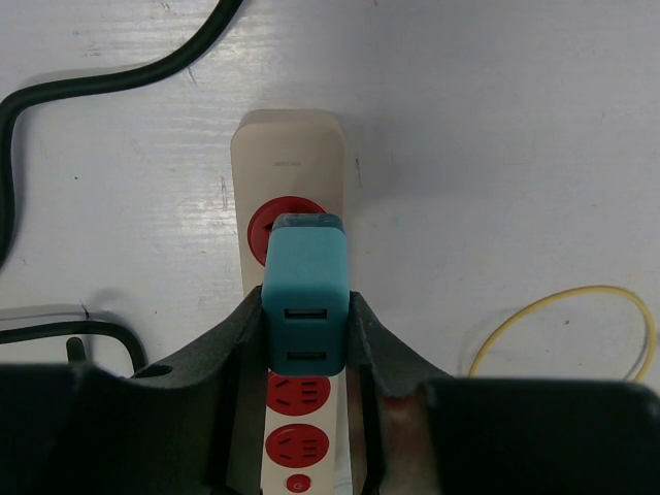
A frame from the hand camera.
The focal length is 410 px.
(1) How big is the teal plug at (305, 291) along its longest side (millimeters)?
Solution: 55
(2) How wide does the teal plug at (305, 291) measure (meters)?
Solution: 0.026
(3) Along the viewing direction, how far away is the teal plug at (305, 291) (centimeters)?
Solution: 11.8
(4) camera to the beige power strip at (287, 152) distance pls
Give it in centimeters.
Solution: 15.7
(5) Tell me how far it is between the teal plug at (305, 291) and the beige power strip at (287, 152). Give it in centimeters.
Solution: 6.5
